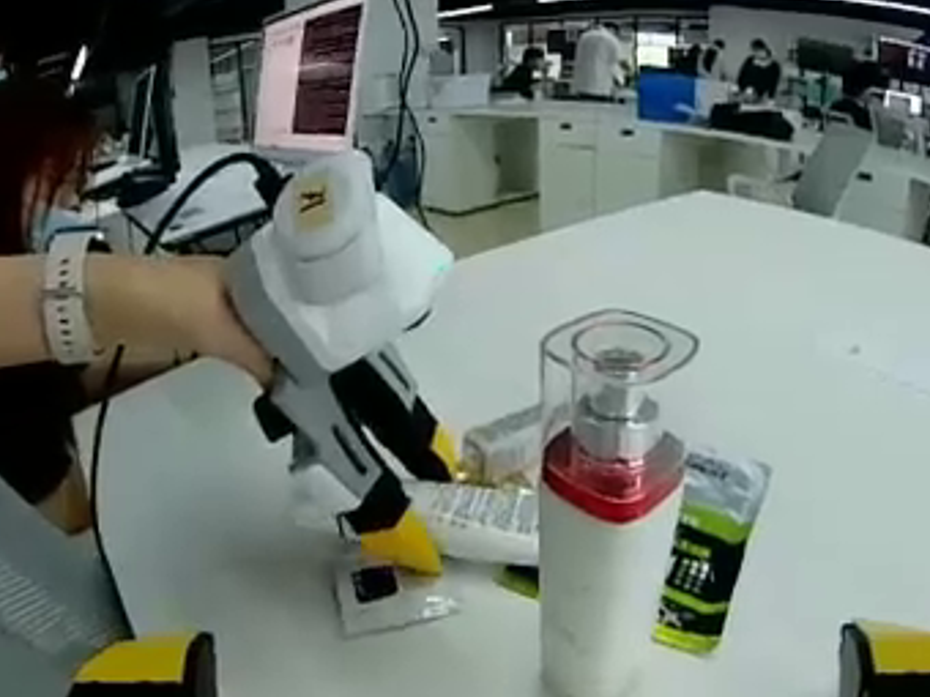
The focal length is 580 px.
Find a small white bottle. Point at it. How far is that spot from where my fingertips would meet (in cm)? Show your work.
Where the fingertips would meet: at (576, 617), depth ≈ 12.8 cm
Small white bottle: at (611, 460), depth ≈ 16.5 cm
Ahead = object depth − fingertip depth = 16.5 − 12.8 = 3.7 cm
Right of the fingertips ≈ 1.3 cm
Down from the fingertips ≈ -3.2 cm
Total distance = √(ahead² + right² + down²) = √(3.7² + 1.3² + (-3.2)²) = 5.1 cm
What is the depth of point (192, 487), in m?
0.355
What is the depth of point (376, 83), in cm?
364.8
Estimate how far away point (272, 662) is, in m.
0.240
